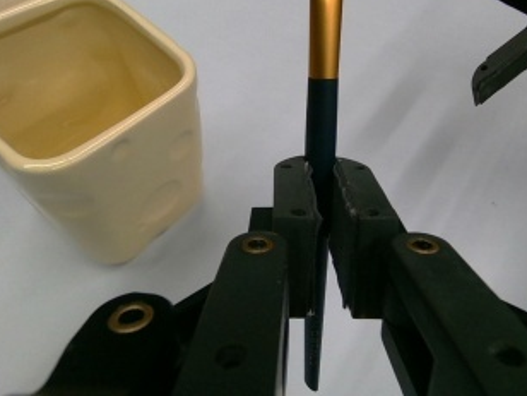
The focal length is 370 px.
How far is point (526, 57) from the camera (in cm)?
19.0
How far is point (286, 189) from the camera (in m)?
0.093
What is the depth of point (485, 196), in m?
0.291
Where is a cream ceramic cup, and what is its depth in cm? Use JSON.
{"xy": [65, 81], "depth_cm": 19.2}
